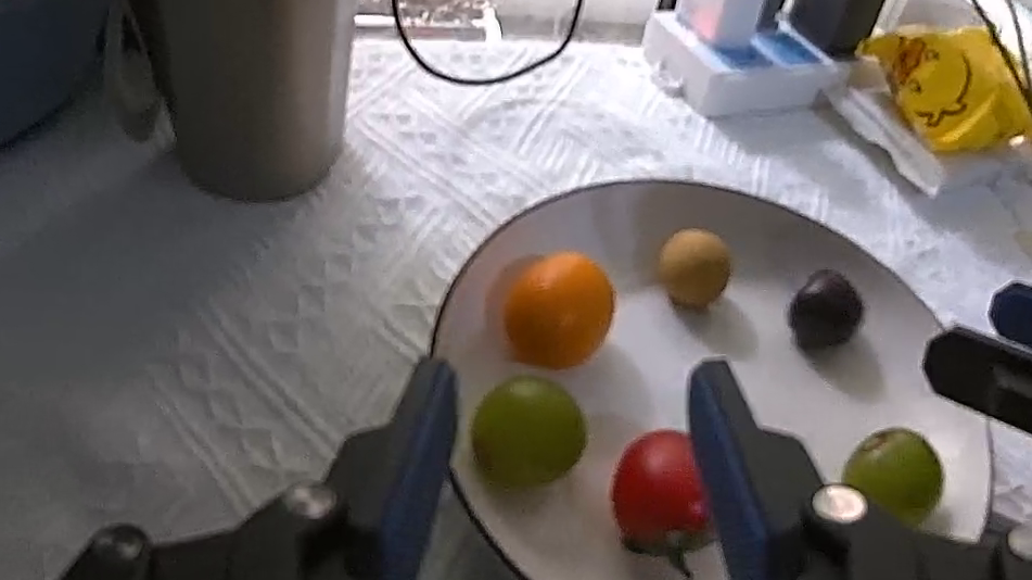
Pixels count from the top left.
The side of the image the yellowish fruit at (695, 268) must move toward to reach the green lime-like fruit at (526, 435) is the left.
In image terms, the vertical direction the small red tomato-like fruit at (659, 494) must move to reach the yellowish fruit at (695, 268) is up.
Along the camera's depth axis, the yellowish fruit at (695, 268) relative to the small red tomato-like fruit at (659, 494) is farther.
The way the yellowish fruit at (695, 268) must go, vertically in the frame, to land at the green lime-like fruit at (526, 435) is down.
